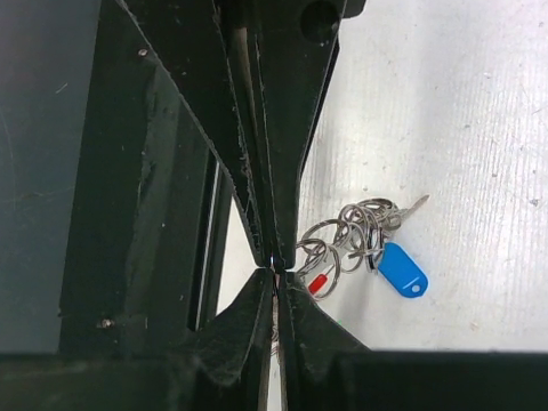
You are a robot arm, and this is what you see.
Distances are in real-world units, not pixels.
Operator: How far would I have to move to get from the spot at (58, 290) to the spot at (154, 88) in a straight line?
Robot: 204mm.
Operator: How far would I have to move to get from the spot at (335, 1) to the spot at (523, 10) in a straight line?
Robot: 293mm.
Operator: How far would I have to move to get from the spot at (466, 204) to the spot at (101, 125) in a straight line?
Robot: 320mm.
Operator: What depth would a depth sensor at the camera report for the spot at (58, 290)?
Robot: 414mm.
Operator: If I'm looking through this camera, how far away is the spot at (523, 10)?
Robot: 313mm.
